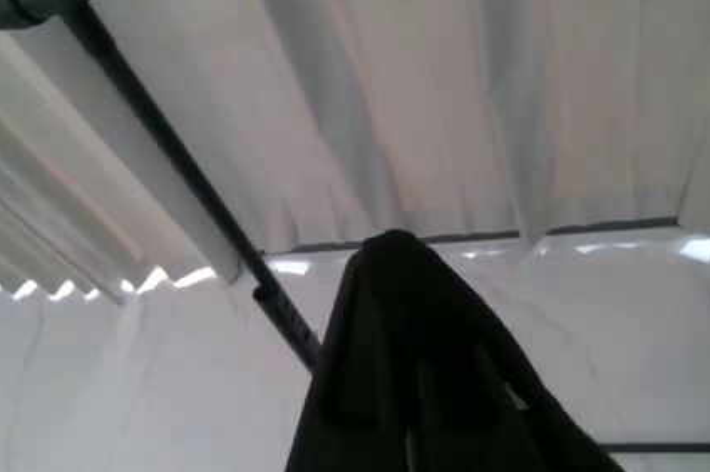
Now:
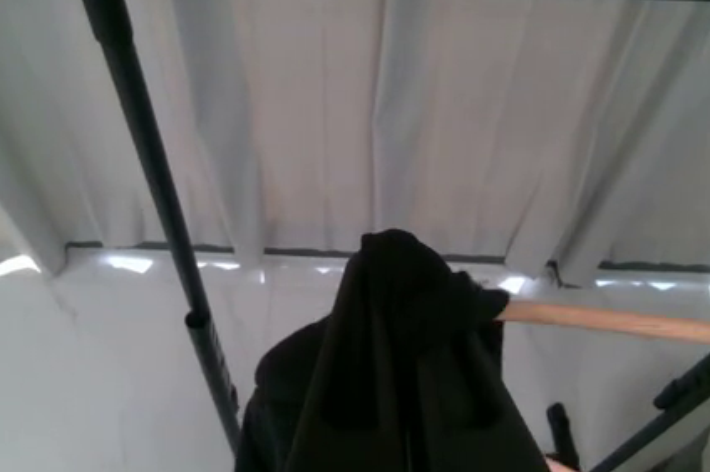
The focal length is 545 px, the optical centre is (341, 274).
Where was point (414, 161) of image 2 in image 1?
[542, 127]
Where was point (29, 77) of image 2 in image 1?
[184, 116]
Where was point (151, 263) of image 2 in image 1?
[309, 265]
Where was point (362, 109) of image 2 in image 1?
[474, 83]
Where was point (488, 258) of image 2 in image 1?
[655, 221]
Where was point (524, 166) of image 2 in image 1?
[680, 109]
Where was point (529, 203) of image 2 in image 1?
[697, 151]
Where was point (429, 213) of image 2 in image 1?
[574, 181]
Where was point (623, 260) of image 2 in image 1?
out of view
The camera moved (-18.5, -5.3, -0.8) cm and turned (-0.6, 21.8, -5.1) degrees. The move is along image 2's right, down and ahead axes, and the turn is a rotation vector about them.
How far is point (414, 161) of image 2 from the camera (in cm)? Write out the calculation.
Same point in image 1: (542, 127)
Lens distortion: small
With the camera's turn undone = (542, 127) rotated by (0.6, -21.8, 5.1) degrees = (338, 139)
Shift in x = 338 - 414 = -76 px
Pixels from centre = 338 - 341 = -3 px
Depth = (focal length * move right - pixels from centre * move ahead) / shift = (545 * (-18.5) - (-3) * (-0.8)) / (-76) = (-10082.5 - 2.4) / (-76) = -10084.9 / (-76) = 132.7 cm
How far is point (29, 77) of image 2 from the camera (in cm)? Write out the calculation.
Same point in image 1: (184, 116)
Lens distortion: small
With the camera's turn undone = (184, 116) rotated by (0.6, -21.8, 5.1) degrees = (-63, 49)
Shift in x = -63 - 29 = -92 px
Pixels from centre = -63 - 341 = -404 px
Depth = (focal length * move right - pixels from centre * move ahead) / shift = (545 * (-18.5) - (-404) * (-0.8)) / (-92) = (-10082.5 - 323.2) / (-92) = -10405.7 / (-92) = 113.1 cm
